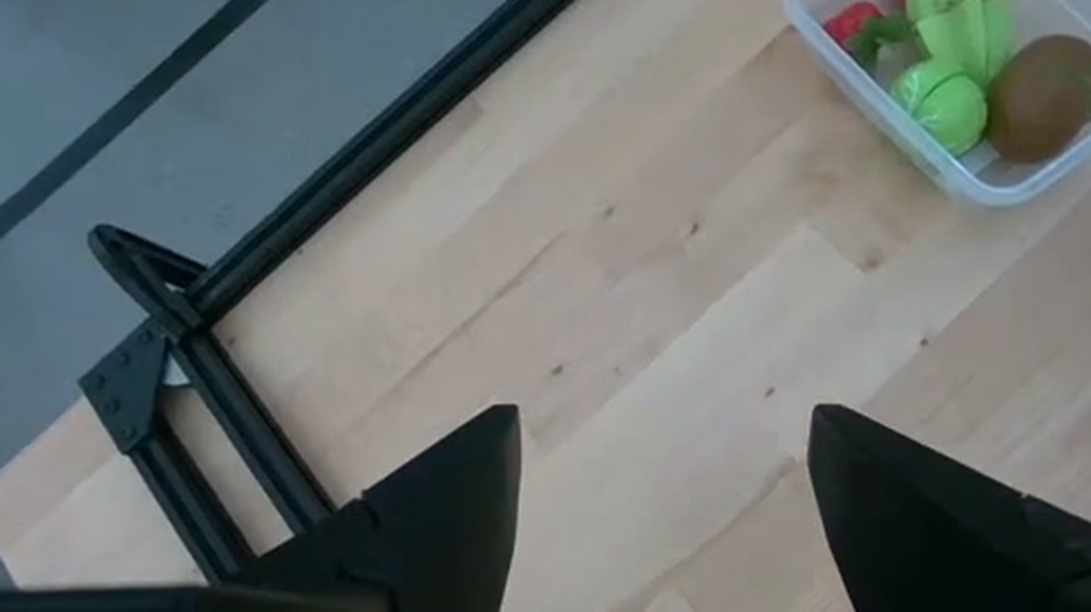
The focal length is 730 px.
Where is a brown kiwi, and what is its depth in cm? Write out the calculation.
Location: (1047, 97)
Opposite edges: (1008, 62), (1079, 133)
Size in the image = √((1079 − 1008)² + (133 − 62)²) = 100 px
True size ≈ 4.9 cm
Distance from the camera = focal length × true size / size in the image = 730 × 4.9 / 100 = 35.8 cm
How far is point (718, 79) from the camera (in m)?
0.434
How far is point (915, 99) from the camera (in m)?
0.364
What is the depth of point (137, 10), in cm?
163.7
